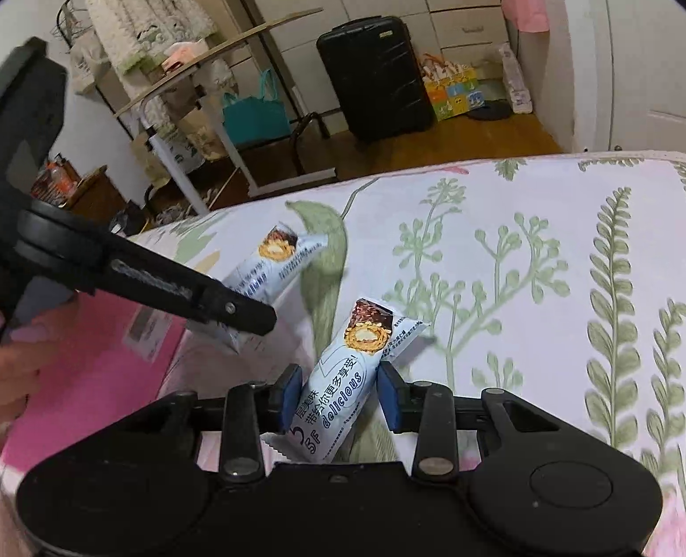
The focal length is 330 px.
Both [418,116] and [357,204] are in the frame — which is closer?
[357,204]

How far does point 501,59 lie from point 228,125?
1.240 meters

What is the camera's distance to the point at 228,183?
1141 mm

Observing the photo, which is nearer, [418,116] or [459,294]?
[459,294]

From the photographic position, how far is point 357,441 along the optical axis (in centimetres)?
15.6

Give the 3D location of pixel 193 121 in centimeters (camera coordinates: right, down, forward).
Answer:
(-65.1, -70.3, 123.8)

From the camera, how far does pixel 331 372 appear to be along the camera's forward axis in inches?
5.53

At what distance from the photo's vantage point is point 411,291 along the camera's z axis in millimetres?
212

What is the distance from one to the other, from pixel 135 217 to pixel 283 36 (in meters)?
1.009

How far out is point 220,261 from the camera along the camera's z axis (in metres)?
0.324

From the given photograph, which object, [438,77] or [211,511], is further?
[438,77]

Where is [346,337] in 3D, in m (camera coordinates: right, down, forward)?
(0.002, 0.027, 0.152)

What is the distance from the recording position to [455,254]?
8.68 inches

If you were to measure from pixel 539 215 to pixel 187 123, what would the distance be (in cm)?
148.0

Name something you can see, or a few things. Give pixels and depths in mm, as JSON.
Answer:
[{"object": "teal bag", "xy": [253, 114], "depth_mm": 1235}, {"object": "black suitcase", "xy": [373, 74], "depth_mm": 1132}, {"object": "pink box", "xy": [86, 379], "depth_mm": 175}]

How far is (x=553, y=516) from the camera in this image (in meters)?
0.034

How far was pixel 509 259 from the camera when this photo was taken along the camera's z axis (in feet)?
0.653

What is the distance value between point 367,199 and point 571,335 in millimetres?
222
